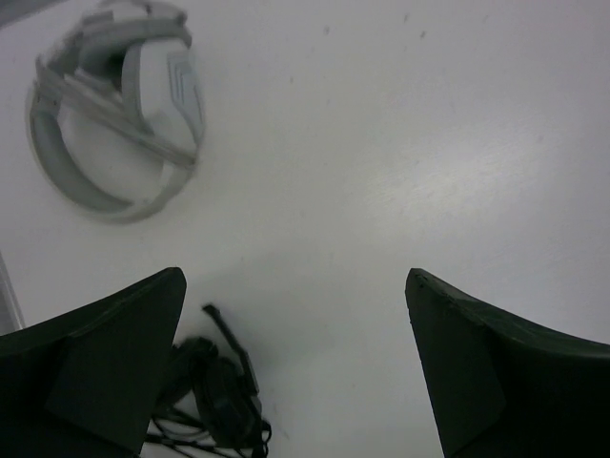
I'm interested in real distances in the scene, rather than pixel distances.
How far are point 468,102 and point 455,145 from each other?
4.9cm

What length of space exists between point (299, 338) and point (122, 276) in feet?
0.730

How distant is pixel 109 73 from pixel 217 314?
0.933 ft

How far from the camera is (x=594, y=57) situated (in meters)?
0.394

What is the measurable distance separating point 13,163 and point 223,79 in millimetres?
281

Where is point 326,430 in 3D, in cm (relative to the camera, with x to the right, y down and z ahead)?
(2.1, 22.2, 41.7)

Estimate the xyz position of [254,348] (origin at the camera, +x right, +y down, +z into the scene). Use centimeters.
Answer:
(-6.0, 13.1, 42.5)

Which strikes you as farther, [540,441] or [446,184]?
[446,184]

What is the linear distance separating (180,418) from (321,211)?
28.6 centimetres

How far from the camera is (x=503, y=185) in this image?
1.318 ft

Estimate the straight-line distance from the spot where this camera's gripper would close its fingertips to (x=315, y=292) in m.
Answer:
0.275

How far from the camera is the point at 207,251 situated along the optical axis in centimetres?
43.1

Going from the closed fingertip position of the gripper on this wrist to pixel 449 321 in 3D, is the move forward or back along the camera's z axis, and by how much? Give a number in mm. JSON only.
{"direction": "back", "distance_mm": 47}

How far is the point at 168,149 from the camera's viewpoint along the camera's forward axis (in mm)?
367

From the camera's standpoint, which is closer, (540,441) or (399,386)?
(540,441)

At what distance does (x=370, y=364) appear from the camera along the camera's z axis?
41.3 cm

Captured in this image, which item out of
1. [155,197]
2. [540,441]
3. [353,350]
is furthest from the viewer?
[353,350]

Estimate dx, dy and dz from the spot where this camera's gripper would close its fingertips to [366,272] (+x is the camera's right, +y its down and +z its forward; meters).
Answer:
(0.071, 0.026, 0.265)

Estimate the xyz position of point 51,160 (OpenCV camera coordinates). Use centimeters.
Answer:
(-28.1, -8.1, 40.5)

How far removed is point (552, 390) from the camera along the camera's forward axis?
60mm

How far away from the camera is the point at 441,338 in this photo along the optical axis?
10.9 centimetres

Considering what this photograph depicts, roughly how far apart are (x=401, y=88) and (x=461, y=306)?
1.205 feet

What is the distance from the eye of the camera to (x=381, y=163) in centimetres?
41.4

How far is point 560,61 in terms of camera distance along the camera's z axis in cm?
39.7

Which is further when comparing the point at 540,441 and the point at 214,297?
the point at 214,297

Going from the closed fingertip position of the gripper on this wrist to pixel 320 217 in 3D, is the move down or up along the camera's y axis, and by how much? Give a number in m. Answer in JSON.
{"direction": "up", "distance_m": 0.035}

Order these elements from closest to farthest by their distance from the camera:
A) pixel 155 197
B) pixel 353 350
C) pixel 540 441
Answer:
pixel 540 441
pixel 155 197
pixel 353 350
